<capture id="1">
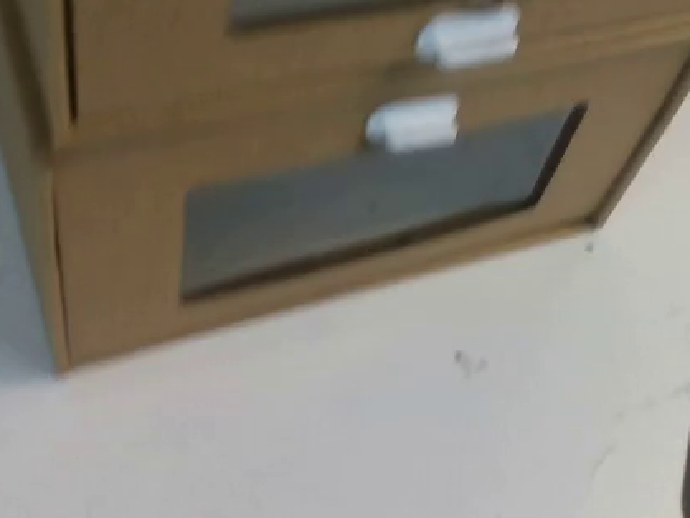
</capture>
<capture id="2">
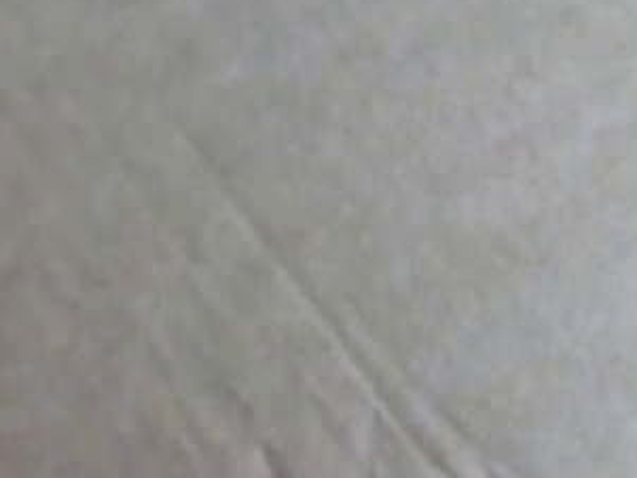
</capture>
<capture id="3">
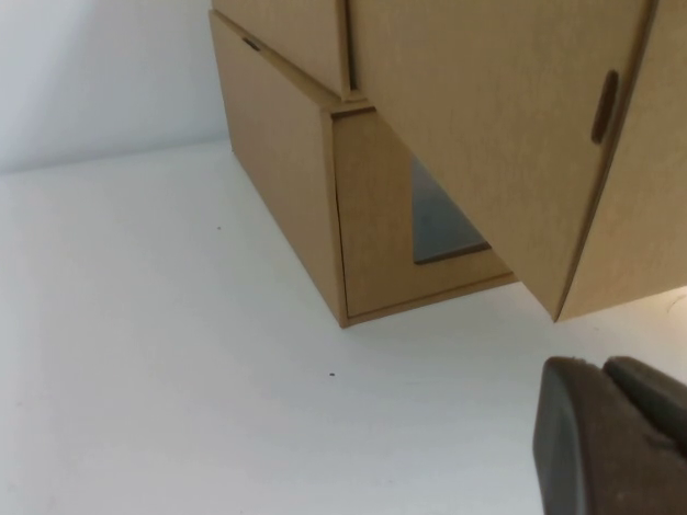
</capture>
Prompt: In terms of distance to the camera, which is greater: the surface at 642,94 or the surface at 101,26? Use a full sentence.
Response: Of the surface at 642,94 and the surface at 101,26, the more distant from the viewpoint is the surface at 101,26.

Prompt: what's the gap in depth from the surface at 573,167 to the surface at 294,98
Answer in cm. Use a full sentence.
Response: From the viewpoint, the surface at 294,98 is farther than the surface at 573,167 by approximately 18.3 cm.

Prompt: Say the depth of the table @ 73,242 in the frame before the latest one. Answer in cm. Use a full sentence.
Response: Looking through the camera, the table @ 73,242 in the frame before the latest one is about 10.3 cm away.

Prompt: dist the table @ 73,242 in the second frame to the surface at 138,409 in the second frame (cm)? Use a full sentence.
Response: The actual distance between the table @ 73,242 in the second frame and the surface at 138,409 in the second frame is close to 1.5 cm.

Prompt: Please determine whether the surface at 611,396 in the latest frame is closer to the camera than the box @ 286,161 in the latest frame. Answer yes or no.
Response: Yes

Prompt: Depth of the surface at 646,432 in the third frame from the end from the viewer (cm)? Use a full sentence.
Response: From the lens, the surface at 646,432 in the third frame from the end is about 35.0 cm away.

